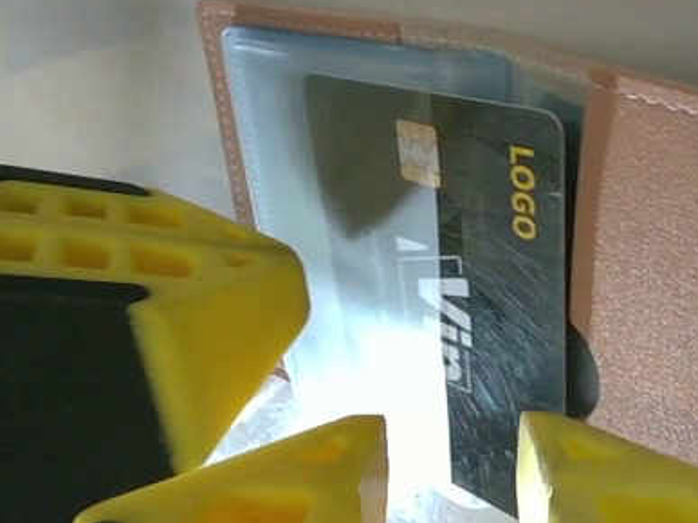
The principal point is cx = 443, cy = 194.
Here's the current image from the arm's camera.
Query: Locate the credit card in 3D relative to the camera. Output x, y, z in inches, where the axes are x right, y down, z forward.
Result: (0.0, -0.1, 4.7)
